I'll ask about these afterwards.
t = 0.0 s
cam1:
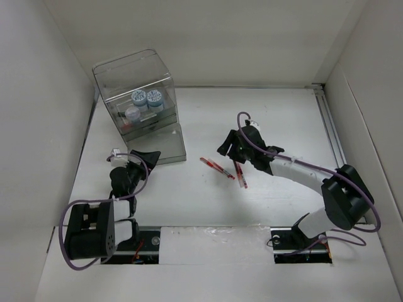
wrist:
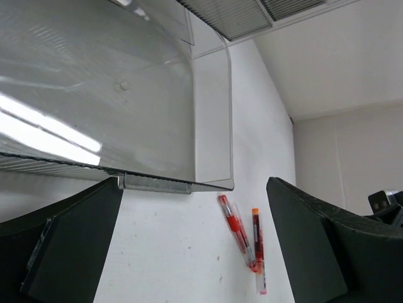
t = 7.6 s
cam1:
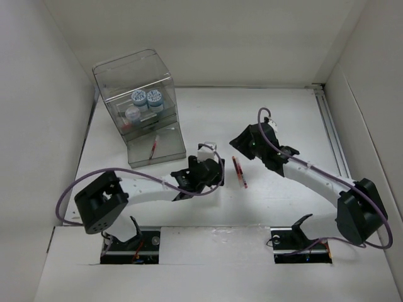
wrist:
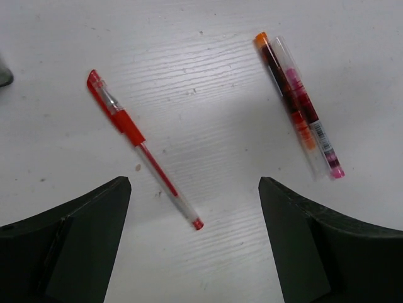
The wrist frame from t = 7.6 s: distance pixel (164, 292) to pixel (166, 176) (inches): 4
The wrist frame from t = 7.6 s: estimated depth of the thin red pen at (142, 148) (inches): 8
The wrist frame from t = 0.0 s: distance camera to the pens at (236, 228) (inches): 14
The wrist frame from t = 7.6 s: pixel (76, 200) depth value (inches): 4
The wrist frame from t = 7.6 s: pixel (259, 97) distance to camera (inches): 9
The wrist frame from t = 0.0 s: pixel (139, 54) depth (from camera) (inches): 9
